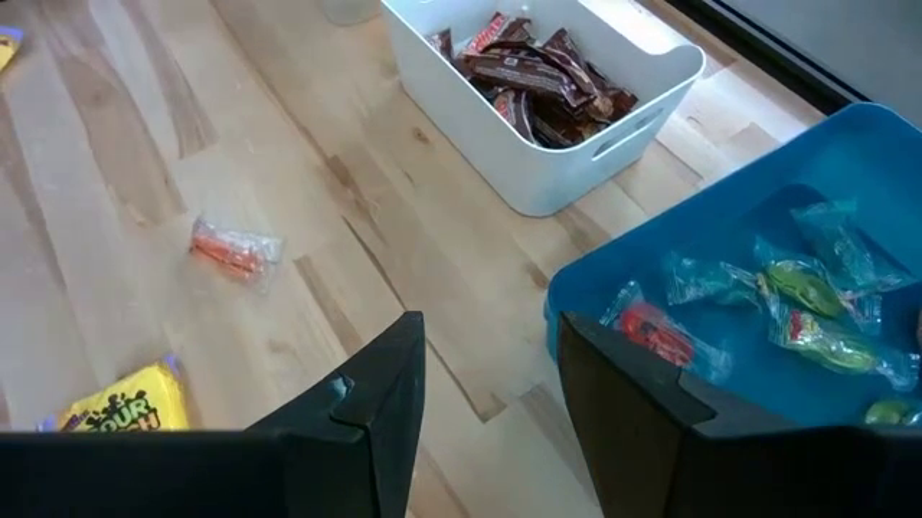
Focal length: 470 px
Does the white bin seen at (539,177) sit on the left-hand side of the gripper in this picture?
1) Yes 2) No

2

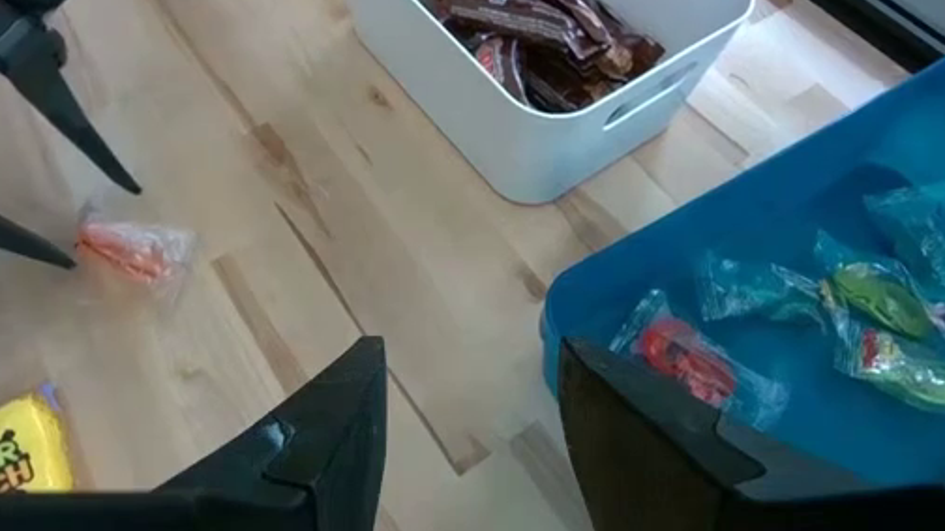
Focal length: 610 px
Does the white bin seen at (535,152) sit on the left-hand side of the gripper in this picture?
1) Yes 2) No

2

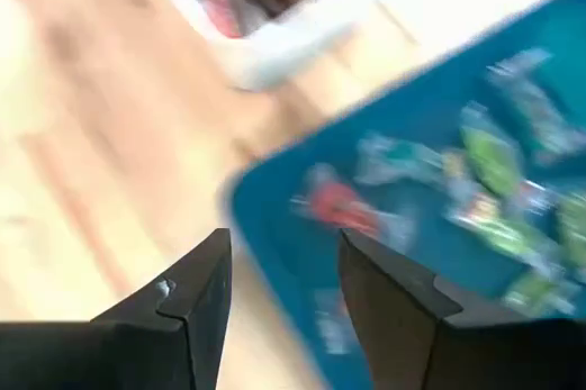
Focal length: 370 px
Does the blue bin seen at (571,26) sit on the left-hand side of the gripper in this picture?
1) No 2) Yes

1

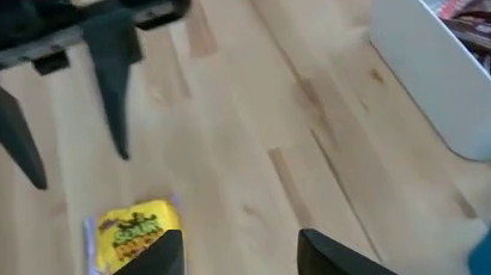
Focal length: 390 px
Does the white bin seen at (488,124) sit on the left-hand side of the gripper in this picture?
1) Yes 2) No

2

